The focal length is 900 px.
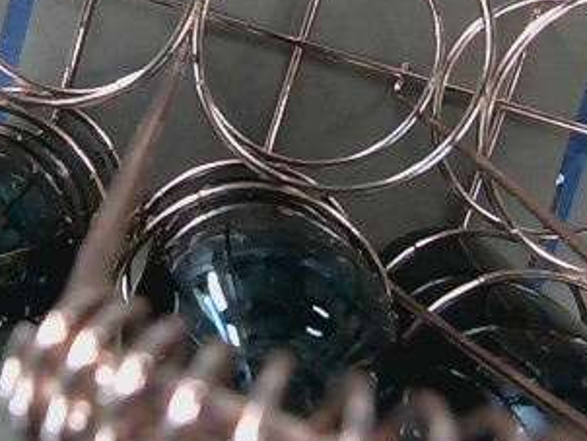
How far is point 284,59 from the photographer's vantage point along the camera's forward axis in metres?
0.365

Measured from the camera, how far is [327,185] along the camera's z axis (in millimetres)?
376

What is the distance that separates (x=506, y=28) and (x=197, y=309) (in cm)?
21.9

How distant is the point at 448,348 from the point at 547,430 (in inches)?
1.68

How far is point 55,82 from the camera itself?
0.360 m

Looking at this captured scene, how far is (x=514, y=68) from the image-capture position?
370mm

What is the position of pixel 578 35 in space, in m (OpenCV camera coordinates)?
(0.115, -0.076, 0.373)

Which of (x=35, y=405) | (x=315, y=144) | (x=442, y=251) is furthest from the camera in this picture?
(x=315, y=144)

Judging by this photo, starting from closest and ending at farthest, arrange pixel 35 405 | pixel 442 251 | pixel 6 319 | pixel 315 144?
1. pixel 35 405
2. pixel 6 319
3. pixel 442 251
4. pixel 315 144

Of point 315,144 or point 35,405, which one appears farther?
point 315,144

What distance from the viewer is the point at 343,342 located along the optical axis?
0.196m

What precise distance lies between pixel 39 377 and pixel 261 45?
0.253 meters

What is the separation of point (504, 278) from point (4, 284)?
175 mm

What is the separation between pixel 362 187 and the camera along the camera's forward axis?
1.179 feet

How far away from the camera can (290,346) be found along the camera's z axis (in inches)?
7.49

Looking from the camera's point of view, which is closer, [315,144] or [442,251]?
[442,251]

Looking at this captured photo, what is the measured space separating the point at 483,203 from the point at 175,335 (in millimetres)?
220

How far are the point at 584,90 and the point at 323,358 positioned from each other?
234 mm

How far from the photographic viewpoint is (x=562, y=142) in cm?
38.2

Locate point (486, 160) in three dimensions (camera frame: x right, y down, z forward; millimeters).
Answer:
(79, -25, 377)

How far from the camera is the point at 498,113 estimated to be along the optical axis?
1.233 ft

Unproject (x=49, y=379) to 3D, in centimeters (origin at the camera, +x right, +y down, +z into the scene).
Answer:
(-3.5, 2.3, 12.9)
